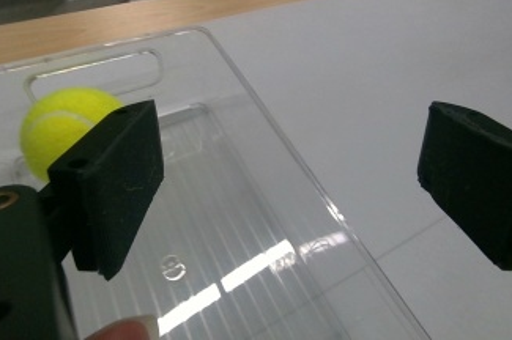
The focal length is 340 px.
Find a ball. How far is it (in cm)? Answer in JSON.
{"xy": [62, 123], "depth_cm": 18.6}
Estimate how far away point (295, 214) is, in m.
0.243
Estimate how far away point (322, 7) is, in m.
0.420
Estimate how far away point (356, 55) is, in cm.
36.7
